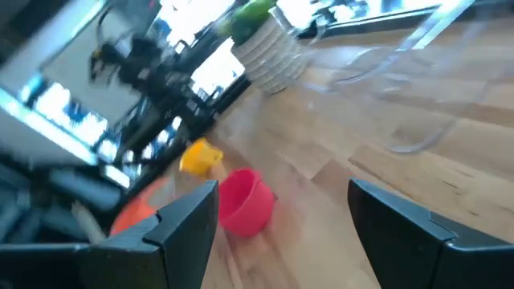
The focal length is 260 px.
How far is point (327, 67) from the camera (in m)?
0.489
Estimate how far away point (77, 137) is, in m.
3.198
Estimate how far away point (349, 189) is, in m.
0.106
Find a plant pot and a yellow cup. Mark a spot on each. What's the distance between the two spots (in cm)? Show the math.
Plant pot: pixel (267, 54), depth ≈ 50.8 cm
Yellow cup: pixel (202, 156), depth ≈ 49.4 cm
Gap in the image plane ≈ 23.2 cm
Depth gap = 50.8 - 49.4 = 1.4 cm
Distance = sqrt(gap in the image plane^2 + depth gap^2) = sqrt(23.2^2 + 1.4^2) = 23.2 cm
